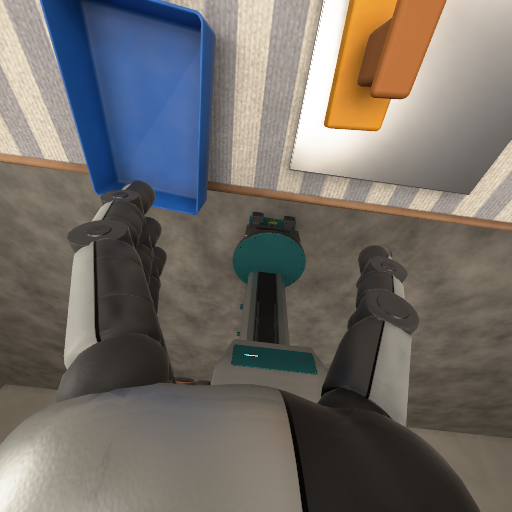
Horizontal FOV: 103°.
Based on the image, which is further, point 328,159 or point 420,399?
point 420,399

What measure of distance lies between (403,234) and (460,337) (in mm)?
1488

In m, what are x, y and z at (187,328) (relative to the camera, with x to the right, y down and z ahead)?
(-0.709, 0.750, 2.085)

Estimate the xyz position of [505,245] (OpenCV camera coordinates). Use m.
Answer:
(1.627, -0.068, 1.314)

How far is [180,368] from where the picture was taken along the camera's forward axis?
2.647 metres

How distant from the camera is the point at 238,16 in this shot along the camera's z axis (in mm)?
235

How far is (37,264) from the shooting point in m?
1.651

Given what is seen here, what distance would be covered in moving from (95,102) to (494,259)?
7.134 ft

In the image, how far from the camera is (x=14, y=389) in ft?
10.875

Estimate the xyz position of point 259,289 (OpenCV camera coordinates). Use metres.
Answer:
(0.019, 0.185, 1.115)

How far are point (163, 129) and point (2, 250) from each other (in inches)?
88.62

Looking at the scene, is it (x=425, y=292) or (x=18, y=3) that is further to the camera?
(x=425, y=292)

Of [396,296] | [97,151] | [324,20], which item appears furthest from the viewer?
[97,151]

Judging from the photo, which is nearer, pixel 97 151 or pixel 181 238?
pixel 97 151

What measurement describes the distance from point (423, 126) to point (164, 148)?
379mm

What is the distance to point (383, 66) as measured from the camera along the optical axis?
0.174m

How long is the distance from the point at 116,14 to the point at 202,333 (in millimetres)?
2222

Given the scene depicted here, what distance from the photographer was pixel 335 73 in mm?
242

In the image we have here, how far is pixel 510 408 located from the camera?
2.831 m

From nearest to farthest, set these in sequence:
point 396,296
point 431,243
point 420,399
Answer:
point 396,296 < point 431,243 < point 420,399

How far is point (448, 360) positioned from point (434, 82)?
9.826ft

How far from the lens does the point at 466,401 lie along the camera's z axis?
2.773 metres

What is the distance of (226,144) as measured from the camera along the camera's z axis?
315mm
